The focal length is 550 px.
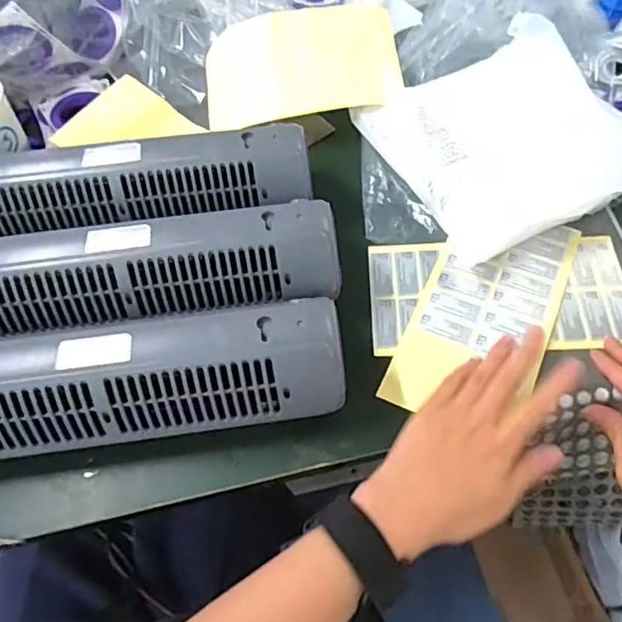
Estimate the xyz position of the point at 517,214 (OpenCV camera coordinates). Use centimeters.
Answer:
(17.4, -8.1, 44.4)

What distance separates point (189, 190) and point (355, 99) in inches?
7.76

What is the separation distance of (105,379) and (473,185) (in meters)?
0.323

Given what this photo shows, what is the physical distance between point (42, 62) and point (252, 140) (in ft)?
0.883

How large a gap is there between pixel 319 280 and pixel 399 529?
0.599 ft

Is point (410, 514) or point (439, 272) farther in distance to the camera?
point (439, 272)

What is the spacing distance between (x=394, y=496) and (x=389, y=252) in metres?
0.217

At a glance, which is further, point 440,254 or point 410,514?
point 440,254

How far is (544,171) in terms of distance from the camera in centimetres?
44.4

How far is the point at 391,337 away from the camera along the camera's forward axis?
0.440 meters

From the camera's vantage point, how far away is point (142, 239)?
1.349ft

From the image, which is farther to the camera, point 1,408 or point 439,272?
point 439,272

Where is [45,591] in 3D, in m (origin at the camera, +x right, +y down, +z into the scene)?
(-0.237, 0.251, 0.534)

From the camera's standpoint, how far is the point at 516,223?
0.445 metres

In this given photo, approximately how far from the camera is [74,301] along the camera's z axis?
41.7cm

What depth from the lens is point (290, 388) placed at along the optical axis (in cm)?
37.0

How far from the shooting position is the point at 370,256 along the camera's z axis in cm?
47.7

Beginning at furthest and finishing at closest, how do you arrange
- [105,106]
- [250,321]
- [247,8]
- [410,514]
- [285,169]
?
[247,8] → [105,106] → [285,169] → [250,321] → [410,514]

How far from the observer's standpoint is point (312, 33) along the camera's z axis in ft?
1.730

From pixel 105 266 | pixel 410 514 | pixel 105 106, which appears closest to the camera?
pixel 410 514

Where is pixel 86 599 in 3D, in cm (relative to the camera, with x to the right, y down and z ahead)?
(-19.9, 25.7, 53.1)

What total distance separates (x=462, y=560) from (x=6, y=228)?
91.4 centimetres

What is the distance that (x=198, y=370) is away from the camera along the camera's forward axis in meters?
0.362
